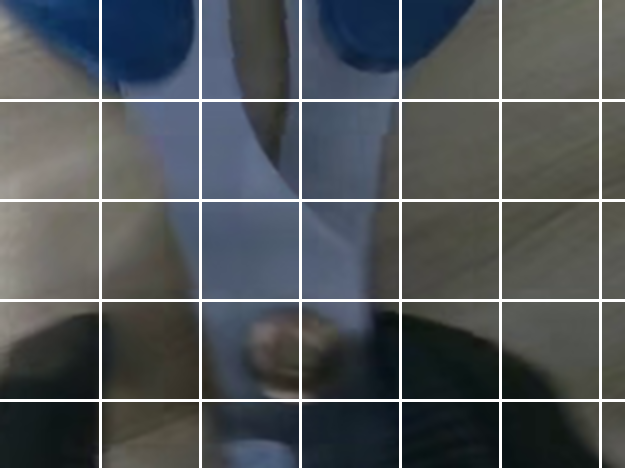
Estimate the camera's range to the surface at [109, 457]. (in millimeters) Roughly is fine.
103 mm
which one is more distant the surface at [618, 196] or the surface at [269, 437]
the surface at [618, 196]
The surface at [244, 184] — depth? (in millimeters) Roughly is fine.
96 mm
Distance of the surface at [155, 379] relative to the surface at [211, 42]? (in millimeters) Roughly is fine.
37 mm
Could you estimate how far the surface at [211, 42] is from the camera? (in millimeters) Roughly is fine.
99 mm
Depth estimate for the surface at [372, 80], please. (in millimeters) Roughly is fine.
104 mm
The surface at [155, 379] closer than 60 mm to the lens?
no
